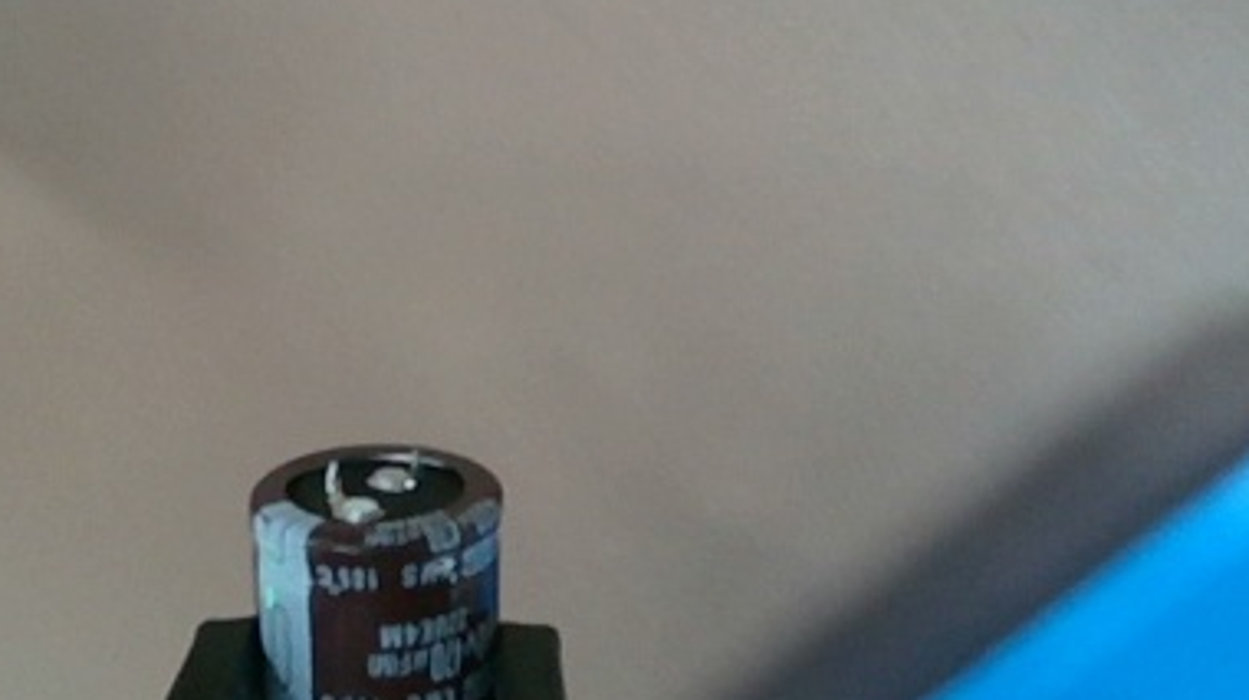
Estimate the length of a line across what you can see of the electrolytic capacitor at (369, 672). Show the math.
True size ≈ 2.7 cm
Edges: (264, 672), (494, 672)
Size in the image = 494 - 264 = 230 px
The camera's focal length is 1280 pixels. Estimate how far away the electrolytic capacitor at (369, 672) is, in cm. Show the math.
Depth = focal length * true size / size in the image = 1280 * 2.7 / 230 = 15.0 cm
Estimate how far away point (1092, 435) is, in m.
0.298
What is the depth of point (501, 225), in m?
0.297
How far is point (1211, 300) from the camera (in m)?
0.286
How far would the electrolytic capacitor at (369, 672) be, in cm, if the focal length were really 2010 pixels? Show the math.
Depth = focal length * true size / size in the image = 2010 * 2.7 / 230 = 23.6 cm
